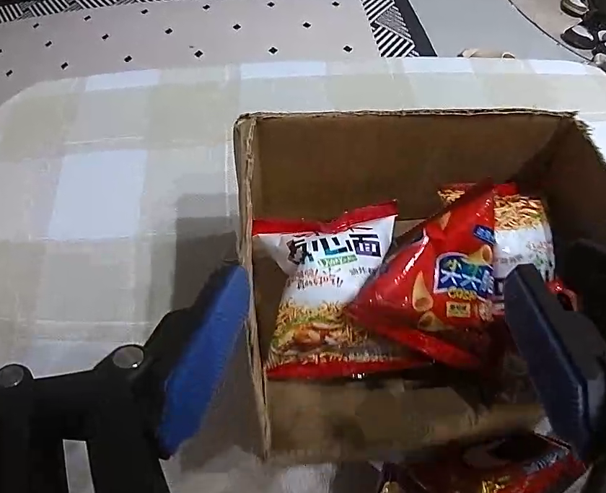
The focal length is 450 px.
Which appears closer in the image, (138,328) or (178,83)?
(138,328)

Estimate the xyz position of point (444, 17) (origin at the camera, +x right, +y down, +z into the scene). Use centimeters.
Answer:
(45.0, -73.9, 125.7)

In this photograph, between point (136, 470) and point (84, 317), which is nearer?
point (136, 470)

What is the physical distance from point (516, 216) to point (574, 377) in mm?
173

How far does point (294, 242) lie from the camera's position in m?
0.229

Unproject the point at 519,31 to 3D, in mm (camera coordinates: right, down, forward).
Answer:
(731, -720, 1258)

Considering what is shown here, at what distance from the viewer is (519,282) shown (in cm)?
10.2

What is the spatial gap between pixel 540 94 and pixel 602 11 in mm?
1498

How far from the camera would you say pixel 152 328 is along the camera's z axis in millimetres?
267

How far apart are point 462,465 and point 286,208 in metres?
0.174

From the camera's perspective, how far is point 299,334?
8.35 inches

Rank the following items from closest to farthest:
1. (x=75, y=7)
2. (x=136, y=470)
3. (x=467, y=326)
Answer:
(x=136, y=470), (x=467, y=326), (x=75, y=7)

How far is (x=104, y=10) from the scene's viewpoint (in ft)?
3.921

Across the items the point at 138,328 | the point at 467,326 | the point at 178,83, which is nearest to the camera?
the point at 467,326

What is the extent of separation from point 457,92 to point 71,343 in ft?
1.216

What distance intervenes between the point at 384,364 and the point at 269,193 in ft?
0.371

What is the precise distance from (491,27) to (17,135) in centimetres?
142.4

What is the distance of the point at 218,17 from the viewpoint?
1.171 m

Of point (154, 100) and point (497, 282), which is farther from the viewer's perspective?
point (154, 100)

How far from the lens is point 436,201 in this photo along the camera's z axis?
26.6 cm

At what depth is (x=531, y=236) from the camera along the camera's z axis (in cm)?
21.7

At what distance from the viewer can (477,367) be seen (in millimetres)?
216

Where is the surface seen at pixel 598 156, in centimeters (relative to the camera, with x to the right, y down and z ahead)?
(16.0, -4.3, 20.0)
